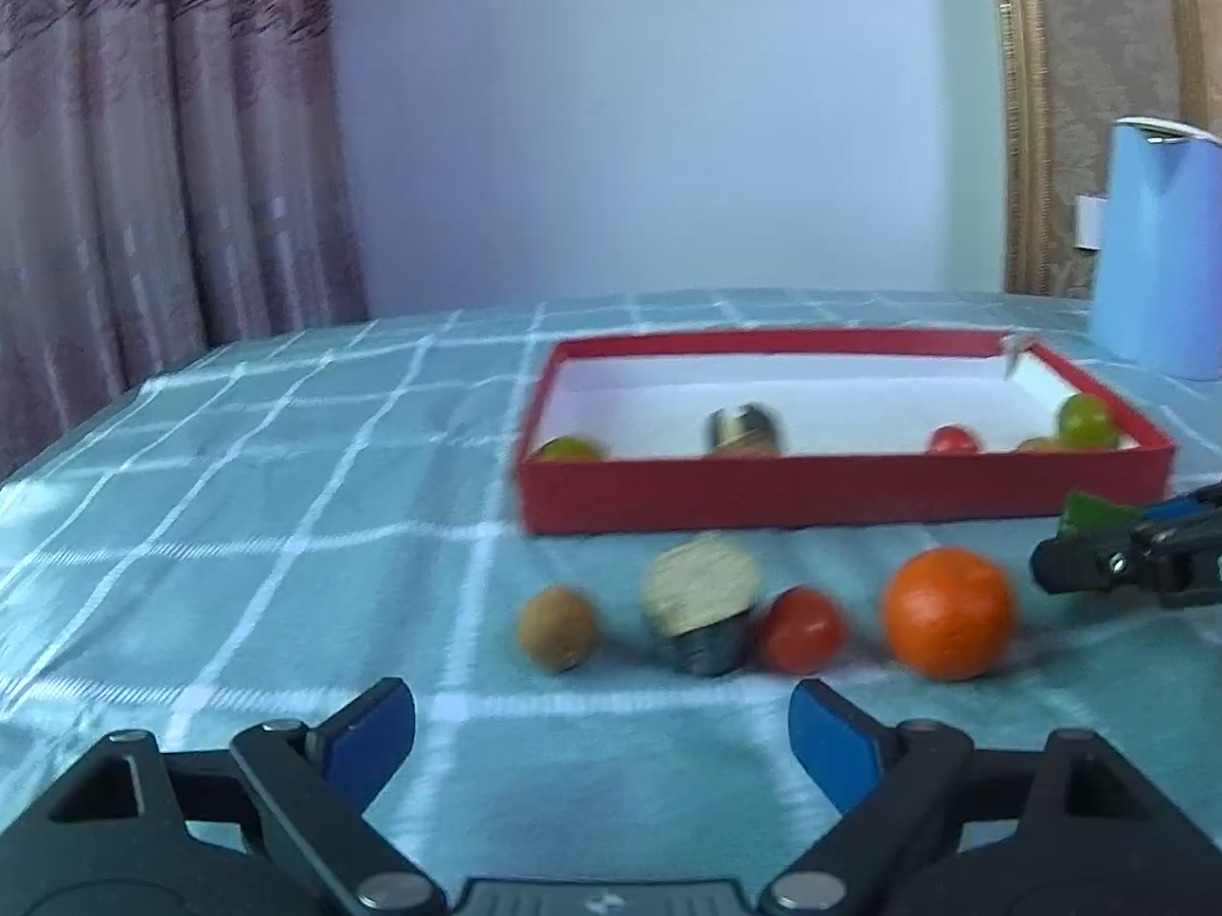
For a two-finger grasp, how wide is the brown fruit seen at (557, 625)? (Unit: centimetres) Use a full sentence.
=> Measured across, the brown fruit seen at (557, 625) comes to 2.5 cm.
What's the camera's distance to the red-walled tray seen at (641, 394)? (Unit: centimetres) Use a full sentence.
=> The camera is separated from the red-walled tray seen at (641, 394) by 42.4 cm.
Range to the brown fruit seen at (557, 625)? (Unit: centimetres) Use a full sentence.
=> The distance from the camera to the brown fruit seen at (557, 625) is 20.6 cm.
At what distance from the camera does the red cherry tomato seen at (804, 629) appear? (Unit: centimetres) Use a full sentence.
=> From where the picture was taken, the red cherry tomato seen at (804, 629) is about 19.9 cm away.
